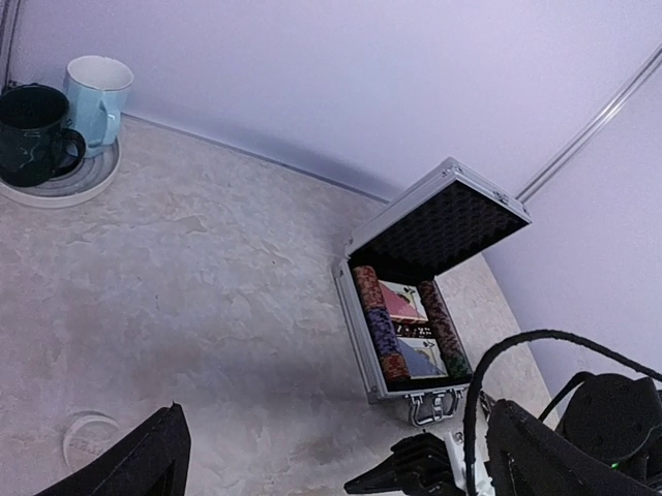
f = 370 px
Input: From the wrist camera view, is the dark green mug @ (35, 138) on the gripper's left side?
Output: yes
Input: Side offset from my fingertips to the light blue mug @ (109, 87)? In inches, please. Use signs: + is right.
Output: -10.1
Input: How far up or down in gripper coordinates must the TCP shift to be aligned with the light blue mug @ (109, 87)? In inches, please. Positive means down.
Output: -4.2
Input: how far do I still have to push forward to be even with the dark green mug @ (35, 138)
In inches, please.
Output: 8.8
